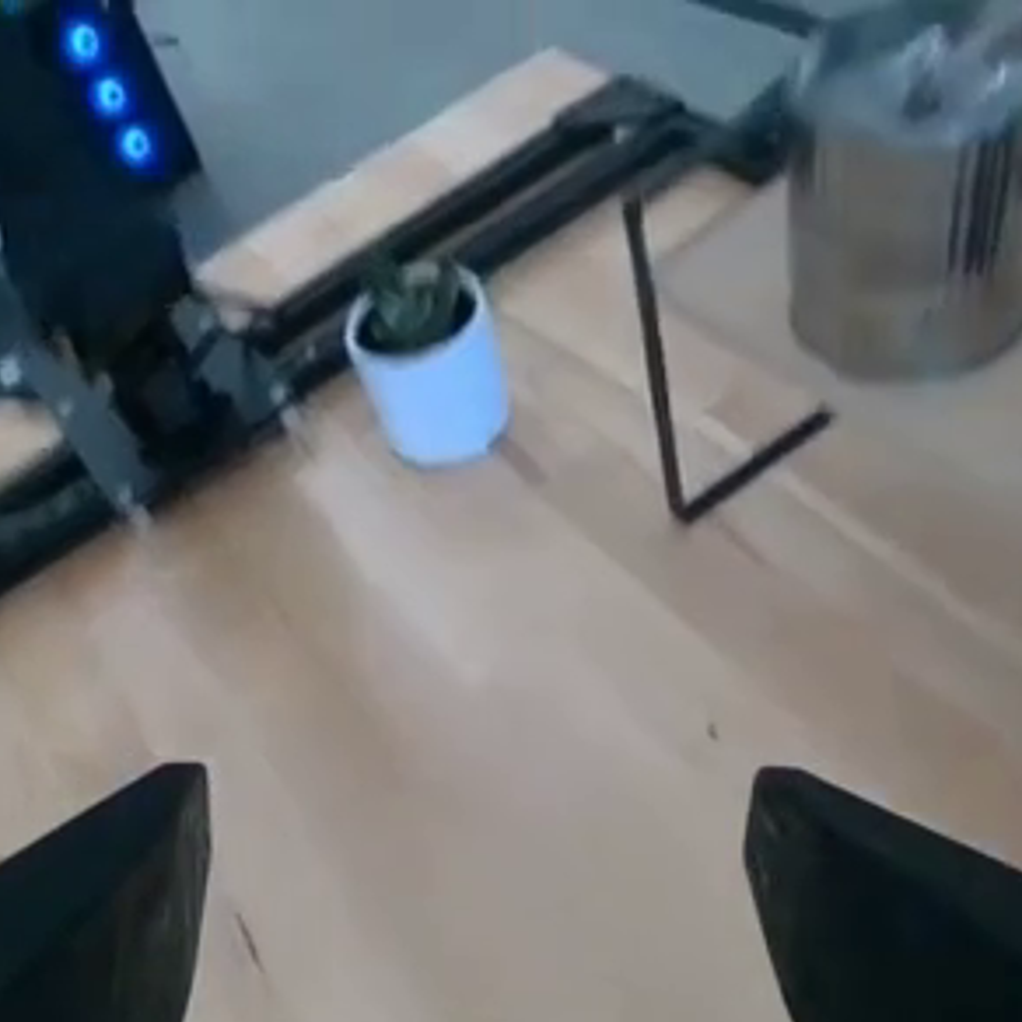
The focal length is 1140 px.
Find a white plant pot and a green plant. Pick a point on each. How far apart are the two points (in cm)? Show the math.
White plant pot: at (439, 397), depth ≈ 58.7 cm
Green plant: at (414, 295), depth ≈ 58.8 cm
Gap across the image ≈ 5.4 cm
Depth gap = 58.8 - 58.7 = 0.1 cm
Total distance = sqrt(gap across the image^2 + depth gap^2) = sqrt(5.4^2 + 0.1^2) = 5.4 cm
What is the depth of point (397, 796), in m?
0.507
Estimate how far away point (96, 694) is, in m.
0.599
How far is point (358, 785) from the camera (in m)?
0.516
